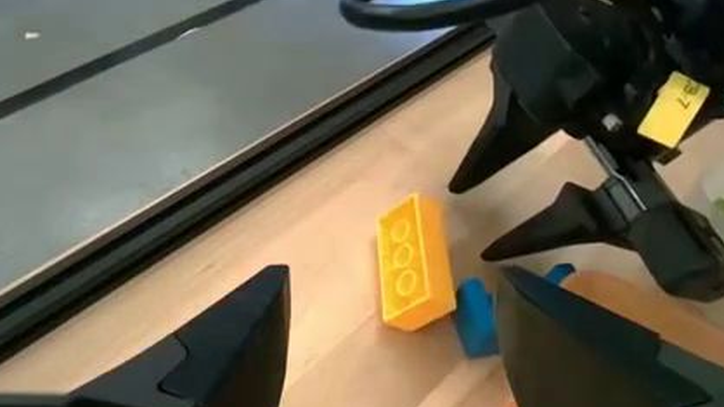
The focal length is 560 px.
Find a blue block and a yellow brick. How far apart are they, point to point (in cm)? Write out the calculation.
Blue block: at (475, 319), depth ~ 27.5 cm
Yellow brick: at (416, 281), depth ~ 27.9 cm
Gap in the image plane ~ 3.4 cm
Depth gap = 27.9 - 27.5 = 0.4 cm
Total distance = sqrt(gap in the image plane**2 + depth gap**2) = sqrt(3.4**2 + 0.4**2) = 3.4 cm
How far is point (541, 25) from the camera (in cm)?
22.7
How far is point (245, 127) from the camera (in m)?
1.59
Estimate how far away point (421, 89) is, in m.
0.41
